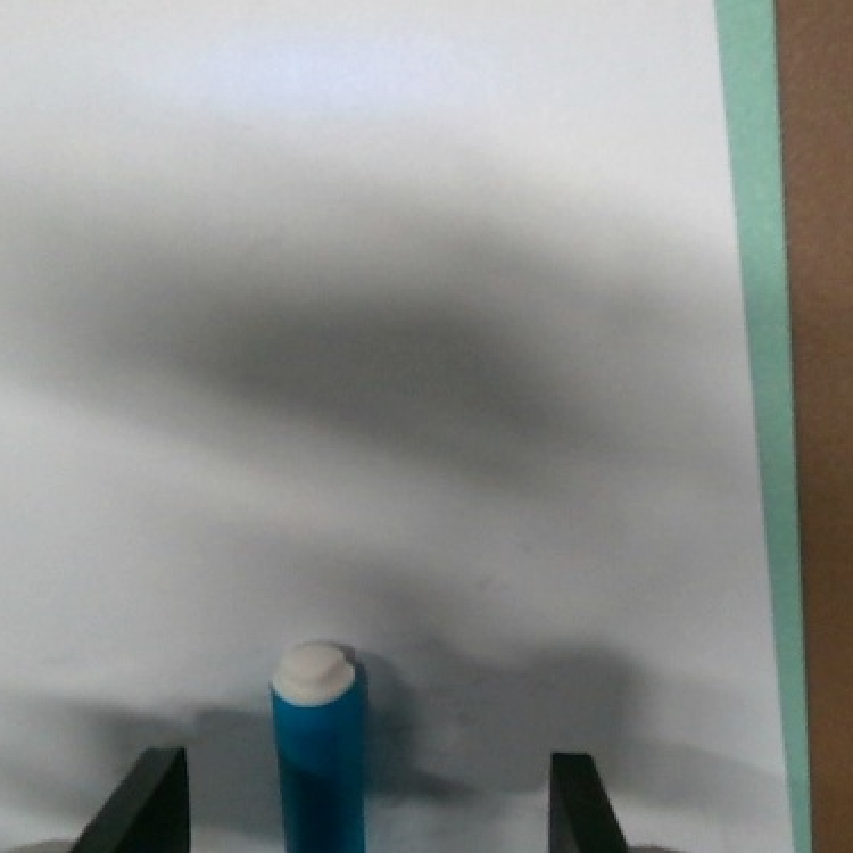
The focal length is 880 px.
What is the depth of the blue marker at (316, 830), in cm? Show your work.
True size ≈ 1.5 cm
Opposite edges: (286, 831), (363, 829)
Size in the image = √((363 - 286)² + (831 - 829)²) = 77 px
Depth = focal length · true size / size in the image = 880 · 1.5 / 77 = 17.1 cm
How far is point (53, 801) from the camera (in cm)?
17.7
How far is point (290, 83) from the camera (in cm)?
14.1
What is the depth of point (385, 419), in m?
0.155
